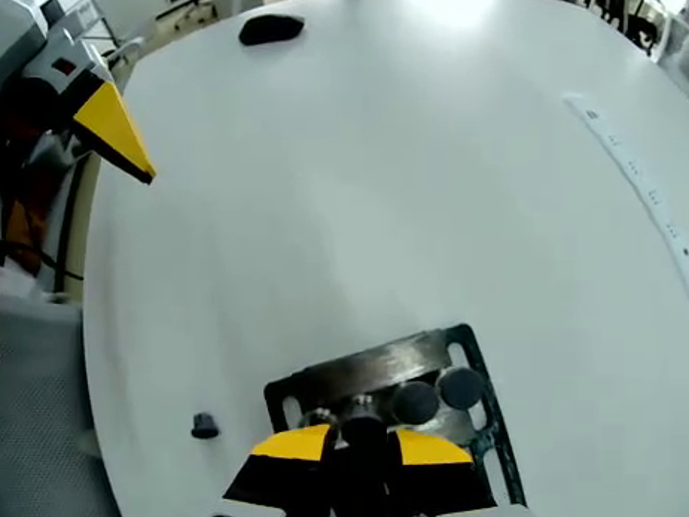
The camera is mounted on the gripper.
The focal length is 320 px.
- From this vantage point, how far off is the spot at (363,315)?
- 20.2 cm
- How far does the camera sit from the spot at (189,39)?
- 42.6 cm
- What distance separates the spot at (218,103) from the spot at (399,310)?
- 30.3 cm
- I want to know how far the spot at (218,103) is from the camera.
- 31.4 cm
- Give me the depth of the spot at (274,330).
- 20.3 cm
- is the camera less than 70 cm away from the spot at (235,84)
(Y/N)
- Y
